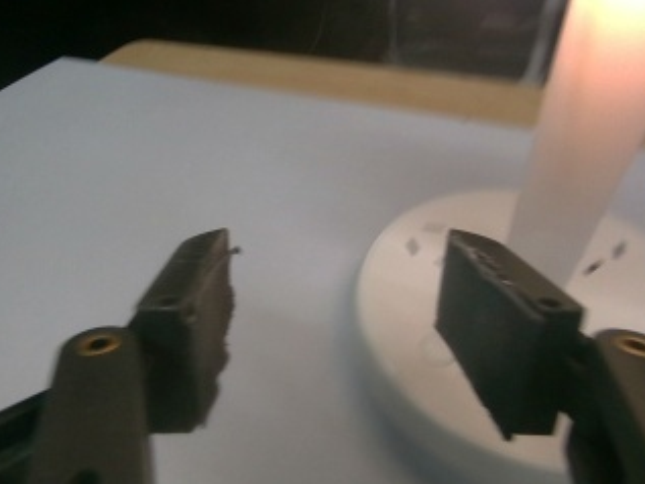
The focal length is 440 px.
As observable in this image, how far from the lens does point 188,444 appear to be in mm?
156

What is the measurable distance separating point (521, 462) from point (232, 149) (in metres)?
0.23

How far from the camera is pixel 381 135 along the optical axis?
285mm

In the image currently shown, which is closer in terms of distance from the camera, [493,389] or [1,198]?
[493,389]

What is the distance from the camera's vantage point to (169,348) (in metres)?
0.07

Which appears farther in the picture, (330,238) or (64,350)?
(330,238)

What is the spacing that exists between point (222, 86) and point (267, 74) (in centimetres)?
5.8

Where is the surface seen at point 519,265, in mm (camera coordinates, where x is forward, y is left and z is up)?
(88, -38, -4)

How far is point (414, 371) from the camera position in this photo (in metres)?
0.14

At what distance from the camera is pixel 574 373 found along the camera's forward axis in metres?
0.07

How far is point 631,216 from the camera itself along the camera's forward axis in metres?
0.22

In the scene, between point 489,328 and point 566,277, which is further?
point 566,277

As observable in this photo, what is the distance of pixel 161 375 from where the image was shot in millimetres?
72

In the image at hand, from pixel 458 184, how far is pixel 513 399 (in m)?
0.18

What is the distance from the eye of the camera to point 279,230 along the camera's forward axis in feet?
0.76

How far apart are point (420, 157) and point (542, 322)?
0.676ft

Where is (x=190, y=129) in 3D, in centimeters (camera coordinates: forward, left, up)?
(31.0, 9.5, 8.1)

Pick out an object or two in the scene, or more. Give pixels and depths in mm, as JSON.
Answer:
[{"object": "stem", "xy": [591, 129], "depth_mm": 104}]
